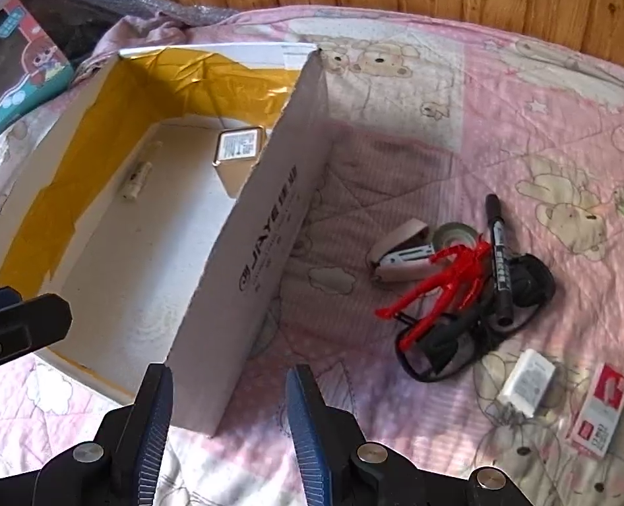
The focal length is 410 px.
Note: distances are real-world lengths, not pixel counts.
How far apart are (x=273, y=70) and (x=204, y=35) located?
31.7 cm

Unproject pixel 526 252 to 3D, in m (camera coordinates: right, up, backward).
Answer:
(0.193, 0.003, -0.328)

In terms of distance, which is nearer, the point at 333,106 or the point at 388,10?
the point at 333,106

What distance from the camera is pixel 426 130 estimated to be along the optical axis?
41.3 centimetres

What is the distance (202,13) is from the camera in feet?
1.89

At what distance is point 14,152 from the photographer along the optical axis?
459mm

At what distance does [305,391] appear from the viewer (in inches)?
4.20

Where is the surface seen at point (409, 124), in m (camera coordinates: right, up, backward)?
(0.109, 0.136, -0.417)

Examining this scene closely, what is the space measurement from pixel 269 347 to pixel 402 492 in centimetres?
25.5

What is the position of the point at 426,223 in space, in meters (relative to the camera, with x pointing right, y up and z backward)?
(0.103, 0.027, -0.355)

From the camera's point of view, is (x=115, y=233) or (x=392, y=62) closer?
(x=115, y=233)

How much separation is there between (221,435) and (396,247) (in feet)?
0.66

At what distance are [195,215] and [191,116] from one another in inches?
5.24

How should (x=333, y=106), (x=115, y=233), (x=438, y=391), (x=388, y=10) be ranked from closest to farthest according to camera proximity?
(x=438, y=391) < (x=115, y=233) < (x=333, y=106) < (x=388, y=10)

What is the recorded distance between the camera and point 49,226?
1.106 feet

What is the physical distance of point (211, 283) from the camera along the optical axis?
0.719 feet

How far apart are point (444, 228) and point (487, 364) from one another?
0.12 metres

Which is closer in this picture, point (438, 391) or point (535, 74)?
point (438, 391)

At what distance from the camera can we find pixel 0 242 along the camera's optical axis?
281mm

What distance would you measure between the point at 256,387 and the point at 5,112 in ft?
1.78

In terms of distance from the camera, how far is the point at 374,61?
0.48 meters

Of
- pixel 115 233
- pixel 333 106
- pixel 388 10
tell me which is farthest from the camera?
pixel 388 10

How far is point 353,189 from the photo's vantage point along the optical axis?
0.38 m
